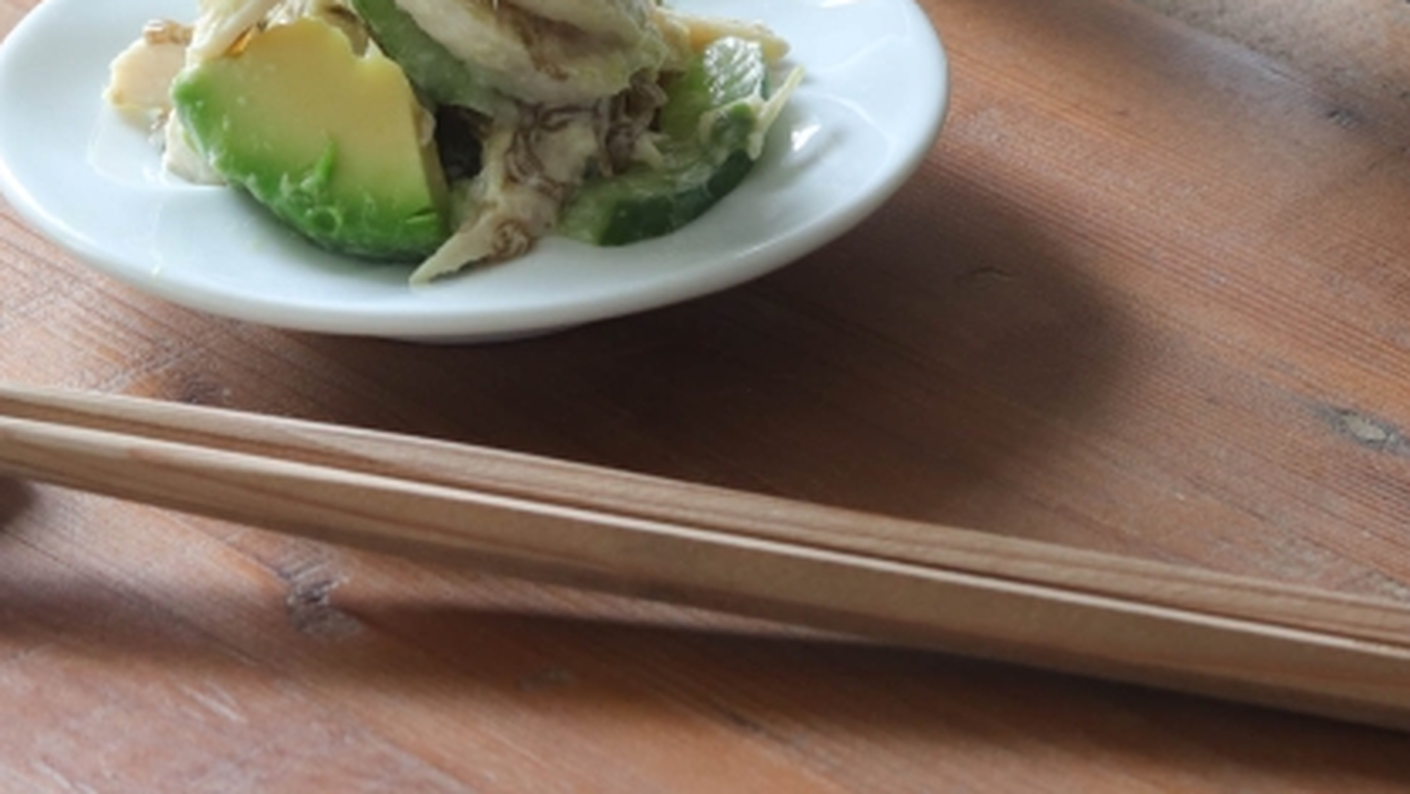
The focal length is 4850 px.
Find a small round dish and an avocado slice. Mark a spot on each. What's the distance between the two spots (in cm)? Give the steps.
Small round dish: pixel (559, 275), depth ~ 52.6 cm
Avocado slice: pixel (322, 140), depth ~ 53.3 cm
Offset in the image plane ~ 3.0 cm
Depth offset = 53.3 - 52.6 = 0.7 cm
Total distance = sqrt(offset in the image plane**2 + depth offset**2) = sqrt(3.0**2 + 0.7**2) = 3.1 cm
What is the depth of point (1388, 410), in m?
0.537
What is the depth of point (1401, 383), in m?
0.541
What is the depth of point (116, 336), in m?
0.551
